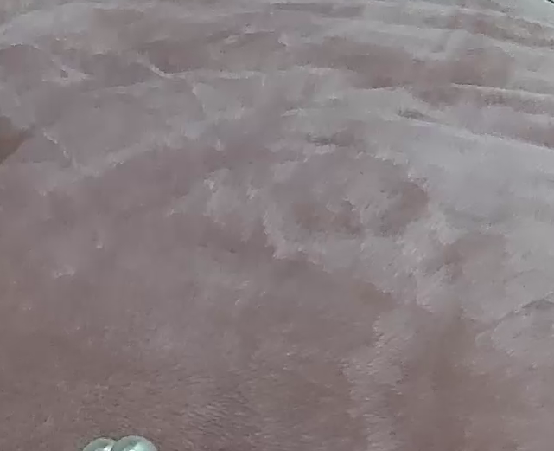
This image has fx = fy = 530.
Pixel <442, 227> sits 19.1 cm from the camera.
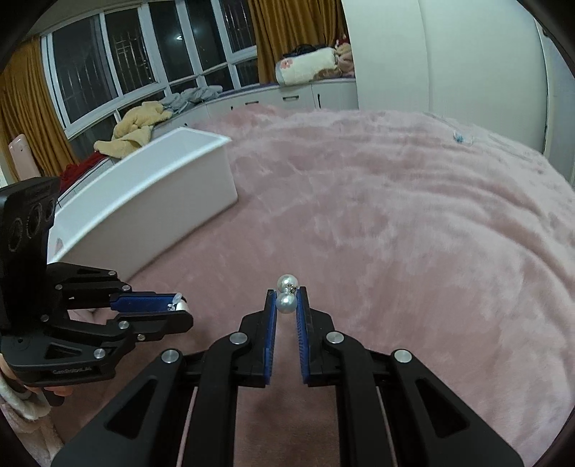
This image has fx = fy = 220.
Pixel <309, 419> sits 11.7 cm from the camera.
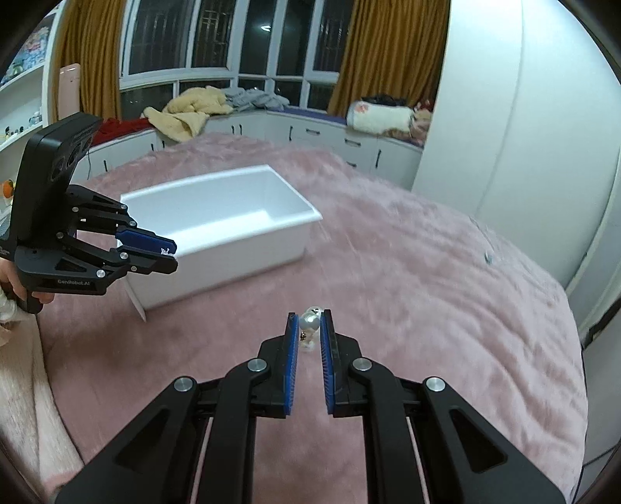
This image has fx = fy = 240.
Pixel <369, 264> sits 42.9 cm from the camera.
